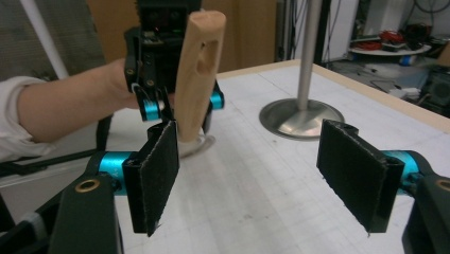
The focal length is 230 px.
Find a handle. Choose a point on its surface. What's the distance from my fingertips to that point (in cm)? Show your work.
Where the fingertips would meet: at (243, 140), depth ≈ 11.2 cm
Handle: at (198, 74), depth ≈ 11.8 cm
Forward = object depth − fingertip depth = 11.8 − 11.2 = 0.6 cm
Right of the fingertips ≈ -2.2 cm
Down from the fingertips ≈ -3.3 cm
Total distance = √(forward² + right² + down²) = √(0.6² + (-2.2)² + (-3.3)²) = 4.0 cm
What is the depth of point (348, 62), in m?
2.539
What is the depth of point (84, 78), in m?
0.304
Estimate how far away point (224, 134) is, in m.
0.391
